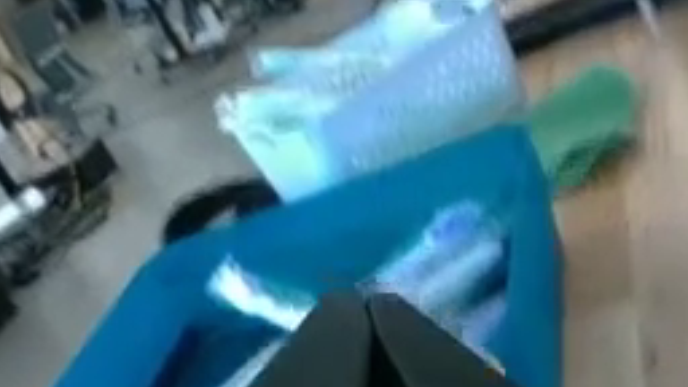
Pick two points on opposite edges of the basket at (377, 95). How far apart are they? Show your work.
Physical size: about 20.4 cm
Opposite edges: (240, 143), (505, 39)
Apparent size = sqrt((505 - 240)^2 + (143 - 39)^2) = 285 px
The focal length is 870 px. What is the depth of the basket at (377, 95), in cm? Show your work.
Distance = focal length * physical size / apparent size = 870 * 20.4 / 285 = 62.3 cm
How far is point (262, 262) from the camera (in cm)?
52.8
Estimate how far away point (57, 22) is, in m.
5.44
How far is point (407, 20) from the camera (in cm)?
71.6
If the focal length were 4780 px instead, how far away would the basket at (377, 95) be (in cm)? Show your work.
Distance = focal length * physical size / apparent size = 4780 * 20.4 / 285 = 342.1 cm
